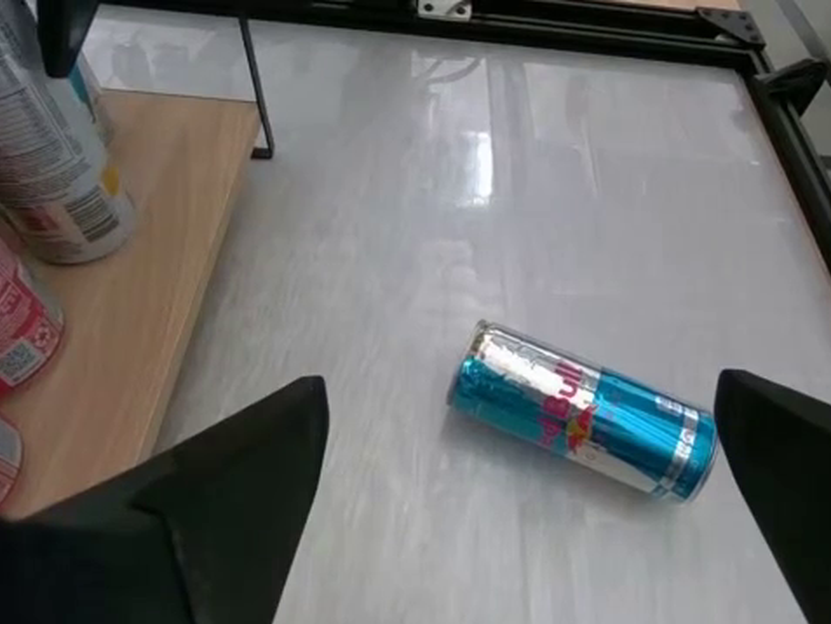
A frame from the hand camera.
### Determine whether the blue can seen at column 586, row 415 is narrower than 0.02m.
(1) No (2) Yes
1

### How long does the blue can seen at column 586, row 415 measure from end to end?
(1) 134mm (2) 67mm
1

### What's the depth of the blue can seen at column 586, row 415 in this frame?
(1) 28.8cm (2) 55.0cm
1

